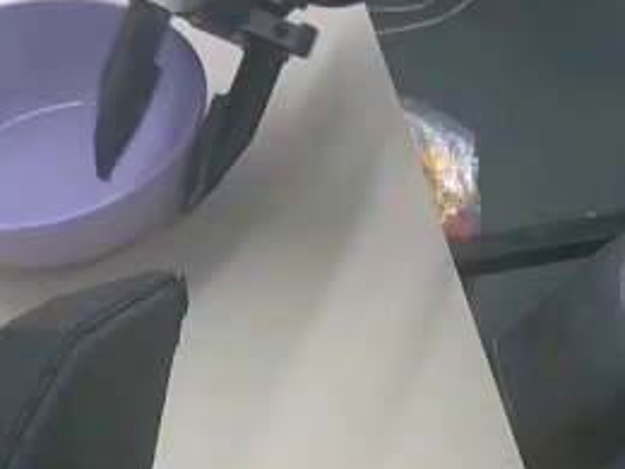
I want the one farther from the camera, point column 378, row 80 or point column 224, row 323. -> Point column 378, row 80.
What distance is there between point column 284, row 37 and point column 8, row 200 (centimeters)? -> Approx. 14 centimetres.
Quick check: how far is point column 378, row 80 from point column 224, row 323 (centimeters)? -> Approx. 16 centimetres.
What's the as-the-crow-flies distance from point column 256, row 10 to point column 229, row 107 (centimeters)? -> Approx. 5 centimetres.
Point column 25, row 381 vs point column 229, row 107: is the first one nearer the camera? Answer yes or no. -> Yes.
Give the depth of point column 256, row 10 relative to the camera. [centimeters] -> Approx. 35 centimetres.
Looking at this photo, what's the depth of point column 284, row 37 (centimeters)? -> Approx. 37 centimetres.
